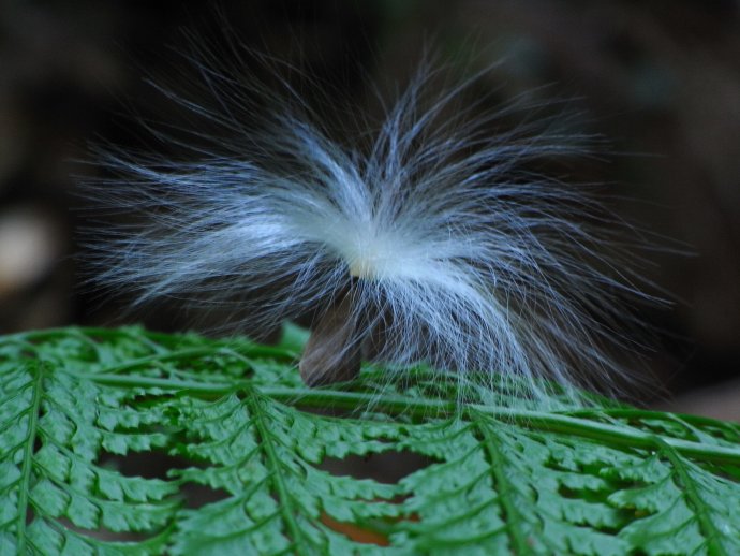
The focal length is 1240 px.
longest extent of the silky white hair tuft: 2.1 in
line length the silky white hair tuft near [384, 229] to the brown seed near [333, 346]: 0.6 in
